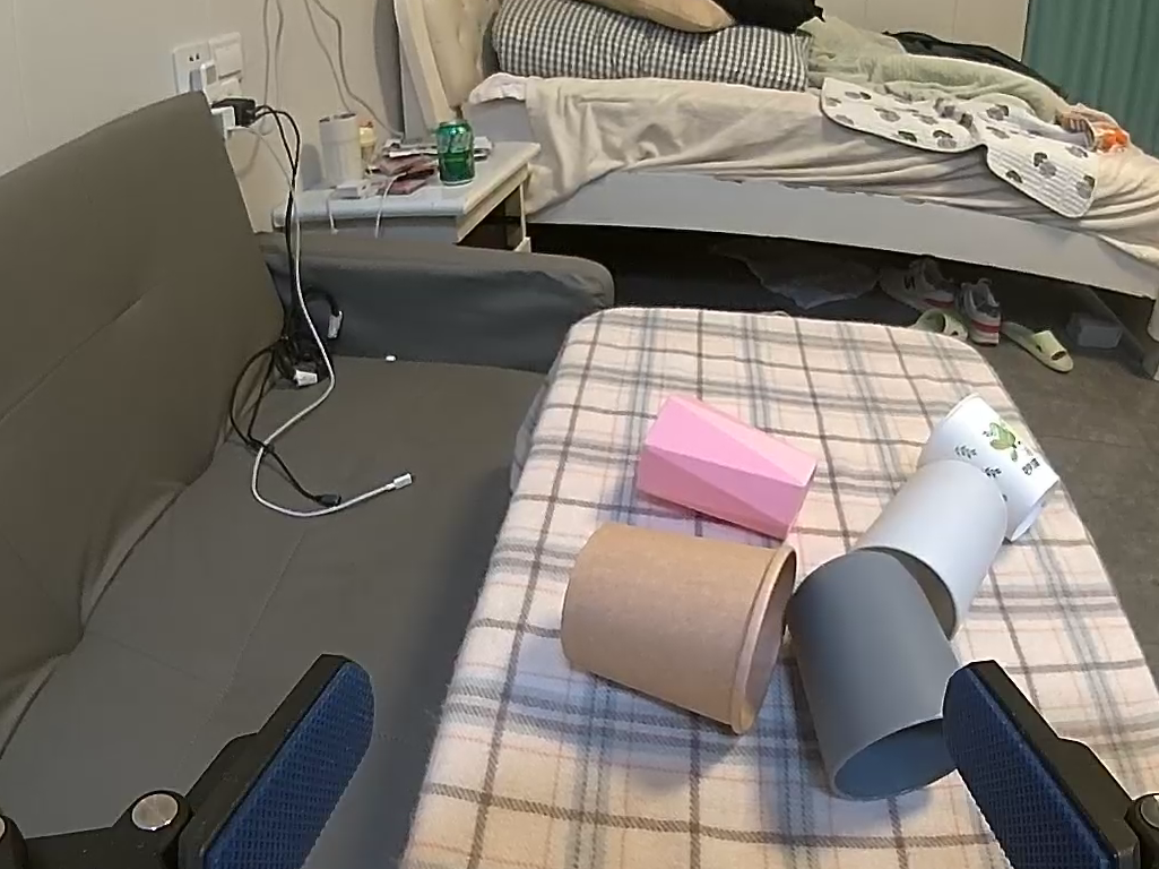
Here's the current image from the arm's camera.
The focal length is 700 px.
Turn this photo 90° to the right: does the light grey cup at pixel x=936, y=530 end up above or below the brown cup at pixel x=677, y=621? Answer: below
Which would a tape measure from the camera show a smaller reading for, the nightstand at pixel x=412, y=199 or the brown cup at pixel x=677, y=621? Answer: the brown cup
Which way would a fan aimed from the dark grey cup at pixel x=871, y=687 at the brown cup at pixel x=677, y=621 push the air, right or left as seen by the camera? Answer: left
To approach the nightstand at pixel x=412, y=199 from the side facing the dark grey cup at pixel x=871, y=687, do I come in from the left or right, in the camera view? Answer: right
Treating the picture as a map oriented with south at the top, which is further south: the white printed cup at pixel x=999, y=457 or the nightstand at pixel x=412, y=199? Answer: the nightstand
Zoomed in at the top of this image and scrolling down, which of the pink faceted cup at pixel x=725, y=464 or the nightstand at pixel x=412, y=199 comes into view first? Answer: the nightstand
